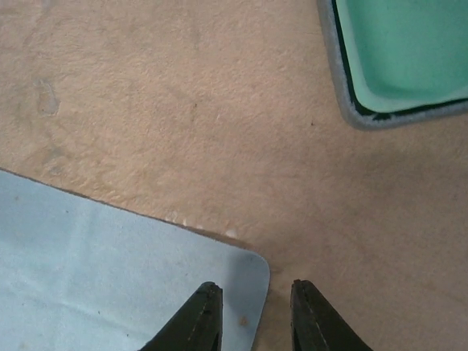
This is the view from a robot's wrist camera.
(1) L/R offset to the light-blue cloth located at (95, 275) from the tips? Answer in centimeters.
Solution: left by 5.8
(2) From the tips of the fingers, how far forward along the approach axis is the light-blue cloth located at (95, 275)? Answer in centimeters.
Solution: 1.5
